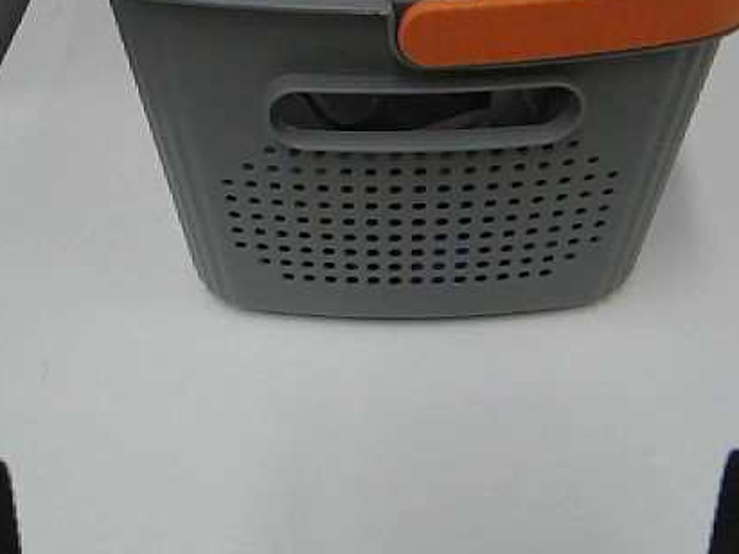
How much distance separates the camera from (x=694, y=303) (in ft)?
1.50

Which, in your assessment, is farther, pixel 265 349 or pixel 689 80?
pixel 265 349

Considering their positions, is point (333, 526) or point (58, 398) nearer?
point (333, 526)

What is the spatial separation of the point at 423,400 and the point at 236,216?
123mm

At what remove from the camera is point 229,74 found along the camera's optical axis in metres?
0.33

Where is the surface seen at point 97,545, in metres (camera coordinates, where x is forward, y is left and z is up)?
(0.375, 0.115, -0.113)

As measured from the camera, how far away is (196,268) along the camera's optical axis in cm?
45.0

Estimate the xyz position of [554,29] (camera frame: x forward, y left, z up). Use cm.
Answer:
(30.3, -6.3, 8.4)

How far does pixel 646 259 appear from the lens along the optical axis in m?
0.48

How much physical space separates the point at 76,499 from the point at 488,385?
0.19 meters

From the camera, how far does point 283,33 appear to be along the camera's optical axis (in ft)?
1.02

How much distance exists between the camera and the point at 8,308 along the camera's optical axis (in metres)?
0.46

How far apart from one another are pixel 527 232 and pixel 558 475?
10.9 cm

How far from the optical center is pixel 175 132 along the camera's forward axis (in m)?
0.36

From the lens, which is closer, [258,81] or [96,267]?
[258,81]

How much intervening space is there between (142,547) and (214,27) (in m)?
0.21

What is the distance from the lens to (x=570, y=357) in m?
0.43
